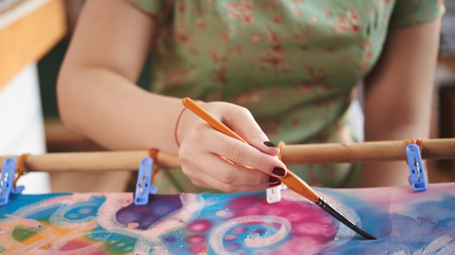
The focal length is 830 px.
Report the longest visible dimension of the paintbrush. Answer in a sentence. Judging from the image, the paintbrush is about 0.208 metres long.
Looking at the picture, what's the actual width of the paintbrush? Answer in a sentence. Side to side, the width of the paintbrush is about 0.010 metres.
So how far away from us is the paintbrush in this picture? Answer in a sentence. The paintbrush appears at a camera distance of 0.727 metres.
